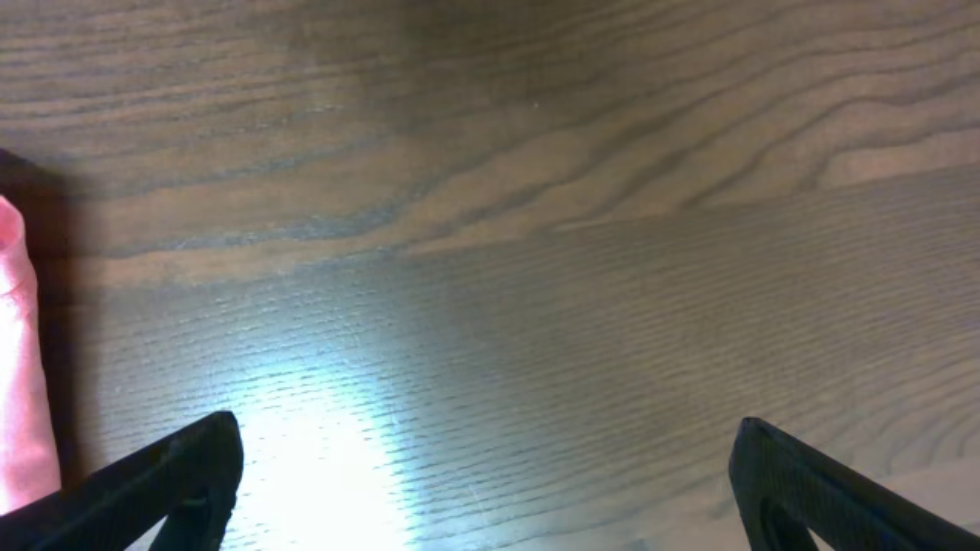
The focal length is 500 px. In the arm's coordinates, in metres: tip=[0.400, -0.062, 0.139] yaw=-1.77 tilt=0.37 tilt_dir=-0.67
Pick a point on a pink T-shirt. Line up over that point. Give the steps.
Pink T-shirt: pixel (28, 456)
Going straight down, the gripper lands at: (434, 315)
Gap right in the picture ≈ -0.176 m
Gap up in the picture ≈ -0.057 m
Picture right, in the arm's axes = (cos(yaw), sin(yaw)) = (cos(-1.77), sin(-1.77)) = (-0.198, -0.980)
Picture up, in the arm's axes = (-sin(yaw), cos(yaw)) = (0.980, -0.198)
Move = gap right × picture right + gap up × picture up = -0.176 × (-0.198, -0.980) + (-0.057) × (0.980, -0.198) = (-0.021, 0.184) m
Goal = tip + move = (0.400, -0.062) + (-0.021, 0.184) = (0.379, 0.122) m
Length of the move = √((-0.021)² + 0.184²) = 0.185 m
Lined up to begin with (within 0.02 m)? 0.185 ≥ 0.02, so no
